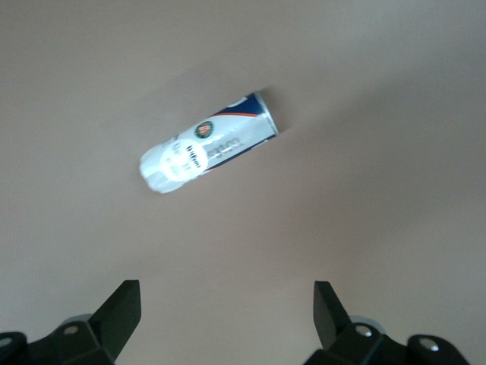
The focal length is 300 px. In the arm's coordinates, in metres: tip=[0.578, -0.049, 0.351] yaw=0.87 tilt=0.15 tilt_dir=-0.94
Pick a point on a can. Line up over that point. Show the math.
Can: at (244, 125)
Where the gripper would land: (246, 174)
Error right in the image ≈ 0.000 m
Error up in the image ≈ 0.085 m
Image right, in the arm's axes = (cos(yaw), sin(yaw)) = (cos(0.87), sin(0.87)) = (0.645, 0.764)
Image up, in the arm's axes = (-sin(yaw), cos(yaw)) = (-0.764, 0.645)
Move = error right × image right + error up × image up = 0.000 × (0.645, 0.764) + 0.085 × (-0.764, 0.645) = (-0.065, 0.055) m
Target = tip + move = (0.578, -0.049) + (-0.065, 0.055) = (0.513, 0.006) m
Distance to move = √((-0.065)² + 0.055²) = 0.085 m
Lined up already (within 0.02 m)? 0.085 ≥ 0.02, so no
